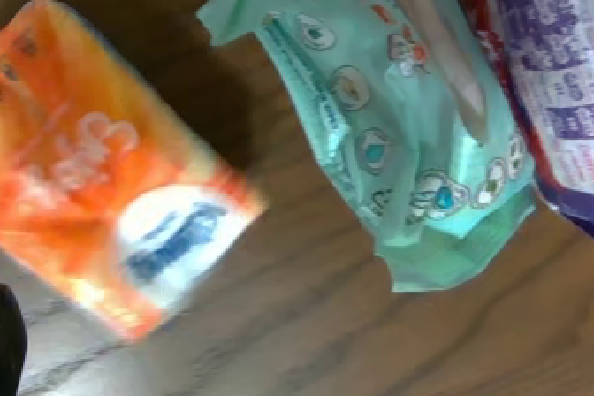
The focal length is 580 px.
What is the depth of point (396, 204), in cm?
14.0
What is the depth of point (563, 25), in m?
0.129
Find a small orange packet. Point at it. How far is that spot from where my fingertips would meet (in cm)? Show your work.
Where the fingertips would meet: at (295, 324), depth ≈ 9.5 cm
Small orange packet: at (48, 144), depth ≈ 12.9 cm
Forward = object depth − fingertip depth = 12.9 − 9.5 = 3.4 cm
Right of the fingertips ≈ -5.6 cm
Down from the fingertips ≈ -2.8 cm
Distance = √(forward² + right² + down²) = √(3.4² + (-5.6)² + (-2.8)²) = 7.1 cm
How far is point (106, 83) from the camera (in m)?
0.131
